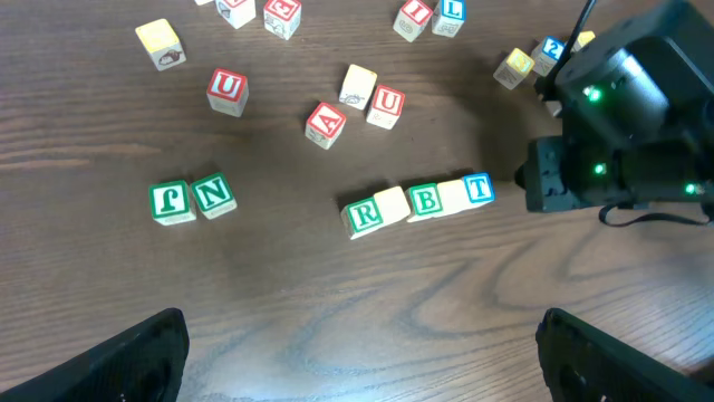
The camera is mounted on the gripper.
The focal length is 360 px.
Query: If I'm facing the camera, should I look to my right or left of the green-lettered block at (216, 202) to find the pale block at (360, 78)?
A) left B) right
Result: A)
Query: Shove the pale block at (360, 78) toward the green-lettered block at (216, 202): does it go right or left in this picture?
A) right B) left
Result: B)
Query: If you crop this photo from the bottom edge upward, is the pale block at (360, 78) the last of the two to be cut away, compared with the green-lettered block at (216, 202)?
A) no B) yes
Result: B)
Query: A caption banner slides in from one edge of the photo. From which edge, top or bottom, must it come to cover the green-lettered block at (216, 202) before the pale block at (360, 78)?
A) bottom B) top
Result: A)
